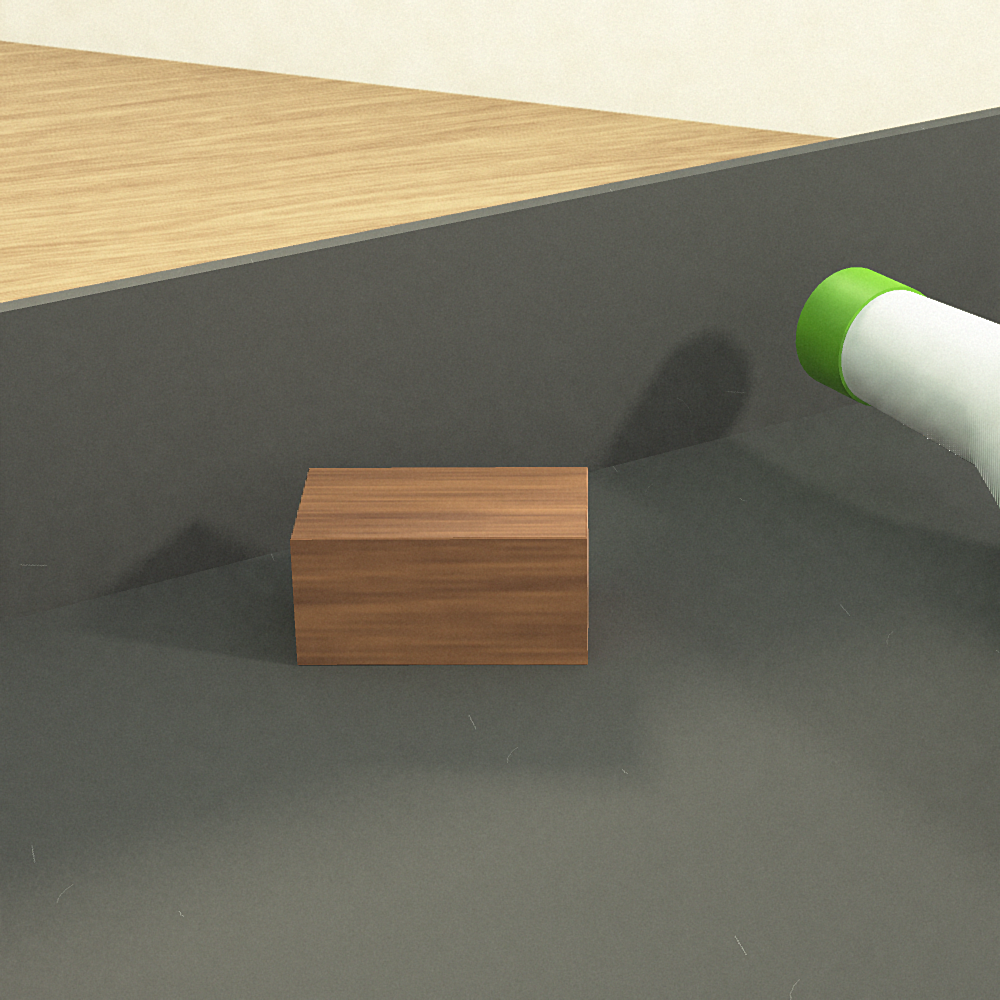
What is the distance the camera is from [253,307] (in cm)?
57.6

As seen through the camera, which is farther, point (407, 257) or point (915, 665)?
point (407, 257)

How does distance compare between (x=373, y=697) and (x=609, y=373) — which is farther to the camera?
(x=609, y=373)

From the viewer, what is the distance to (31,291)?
9.341 feet

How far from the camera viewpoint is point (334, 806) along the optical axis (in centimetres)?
49.6

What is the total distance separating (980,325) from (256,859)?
8.38 inches

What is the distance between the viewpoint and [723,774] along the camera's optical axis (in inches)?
19.83

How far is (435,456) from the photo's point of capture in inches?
24.25

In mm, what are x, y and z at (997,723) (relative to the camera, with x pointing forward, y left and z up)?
(520, -101, -45)

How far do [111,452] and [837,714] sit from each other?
0.172 m

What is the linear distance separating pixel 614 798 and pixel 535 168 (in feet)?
9.132

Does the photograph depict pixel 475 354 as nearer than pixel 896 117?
Yes

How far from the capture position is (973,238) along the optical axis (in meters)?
0.680

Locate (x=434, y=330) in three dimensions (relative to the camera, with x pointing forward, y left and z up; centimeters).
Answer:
(60.3, 1.5, 4.0)

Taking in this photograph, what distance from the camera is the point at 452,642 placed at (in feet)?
1.790

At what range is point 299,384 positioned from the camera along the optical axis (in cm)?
59.0

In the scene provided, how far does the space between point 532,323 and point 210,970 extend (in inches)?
8.64
